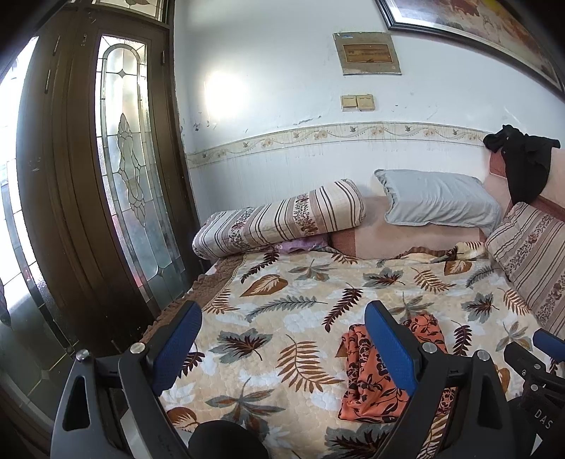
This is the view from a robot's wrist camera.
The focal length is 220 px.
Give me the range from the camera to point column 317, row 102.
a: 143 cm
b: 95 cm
b
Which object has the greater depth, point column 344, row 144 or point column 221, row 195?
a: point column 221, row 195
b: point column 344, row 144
a
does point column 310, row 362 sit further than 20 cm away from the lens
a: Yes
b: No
a
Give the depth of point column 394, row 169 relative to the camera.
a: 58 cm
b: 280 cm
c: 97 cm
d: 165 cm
c
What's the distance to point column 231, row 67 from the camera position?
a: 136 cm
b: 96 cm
b
